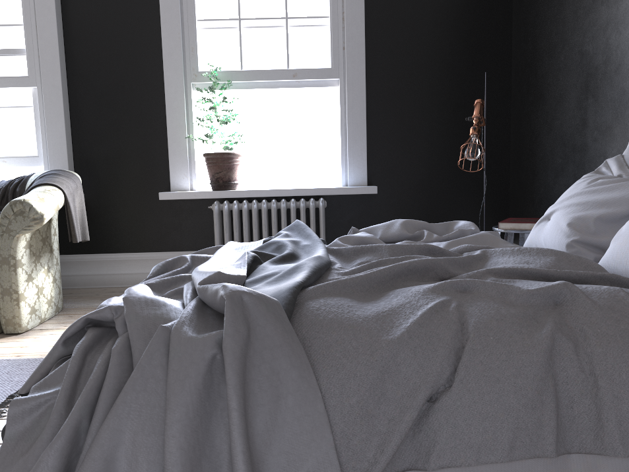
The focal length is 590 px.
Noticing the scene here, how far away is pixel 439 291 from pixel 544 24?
12.5ft

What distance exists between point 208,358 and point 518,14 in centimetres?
500

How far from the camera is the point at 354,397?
4.93ft

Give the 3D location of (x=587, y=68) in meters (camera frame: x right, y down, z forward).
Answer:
(1.89, -1.16, 4.10)

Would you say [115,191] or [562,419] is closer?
[562,419]

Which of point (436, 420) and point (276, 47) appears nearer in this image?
point (436, 420)

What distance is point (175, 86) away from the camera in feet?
17.6

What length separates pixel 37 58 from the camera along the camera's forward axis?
5.34 m

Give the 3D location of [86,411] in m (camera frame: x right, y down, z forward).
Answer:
(-0.57, 0.44, 1.44)

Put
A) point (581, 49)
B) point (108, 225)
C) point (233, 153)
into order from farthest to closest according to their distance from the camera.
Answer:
point (108, 225) → point (233, 153) → point (581, 49)

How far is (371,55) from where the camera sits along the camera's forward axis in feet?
18.1

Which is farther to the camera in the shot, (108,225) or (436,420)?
(108,225)

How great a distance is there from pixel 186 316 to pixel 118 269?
14.3 feet

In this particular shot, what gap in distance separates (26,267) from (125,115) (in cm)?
198

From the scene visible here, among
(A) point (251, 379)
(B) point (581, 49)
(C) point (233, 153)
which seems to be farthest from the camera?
(C) point (233, 153)

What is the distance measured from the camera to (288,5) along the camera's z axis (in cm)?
536

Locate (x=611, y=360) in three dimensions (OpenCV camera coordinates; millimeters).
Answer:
(789, 331, 1553)

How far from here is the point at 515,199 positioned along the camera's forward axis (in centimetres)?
552

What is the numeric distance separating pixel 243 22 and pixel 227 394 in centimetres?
462

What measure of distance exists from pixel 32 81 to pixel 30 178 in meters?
1.12

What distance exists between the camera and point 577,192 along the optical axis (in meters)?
2.83

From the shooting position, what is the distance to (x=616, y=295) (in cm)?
175

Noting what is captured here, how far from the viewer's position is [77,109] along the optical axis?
18.1ft
